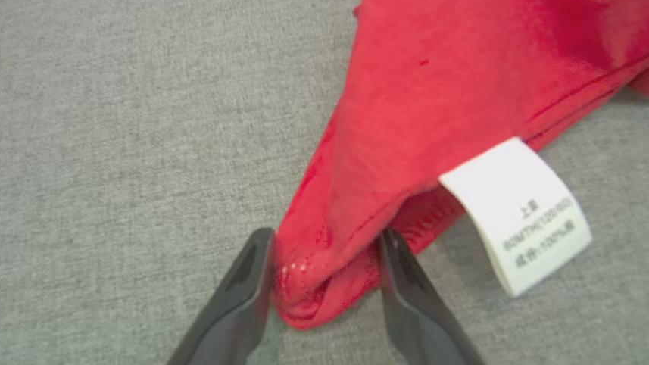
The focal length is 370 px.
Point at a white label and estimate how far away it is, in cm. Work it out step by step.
Location: (517, 214)
Edges: (485, 152), (556, 270)
Apparent span = sqrt((556 - 485)**2 + (270 - 152)**2) = 138 px
Actual span ~ 3.2 cm
Depth = focal length * actual span / apparent span = 370 * 3.2 / 138 = 8.6 cm
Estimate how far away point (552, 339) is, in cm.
9.5
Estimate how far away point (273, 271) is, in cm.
9.5
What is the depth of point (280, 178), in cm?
11.6
